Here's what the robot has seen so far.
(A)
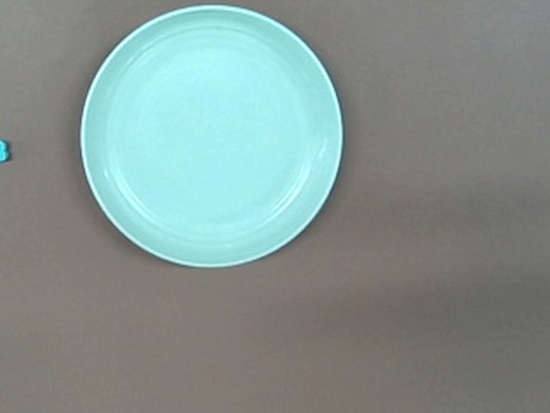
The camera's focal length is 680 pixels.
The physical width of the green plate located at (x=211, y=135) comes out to twenty centimetres.
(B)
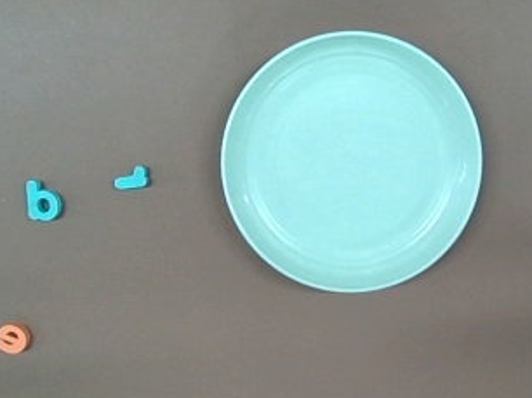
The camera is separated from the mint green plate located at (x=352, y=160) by fifty-three centimetres.
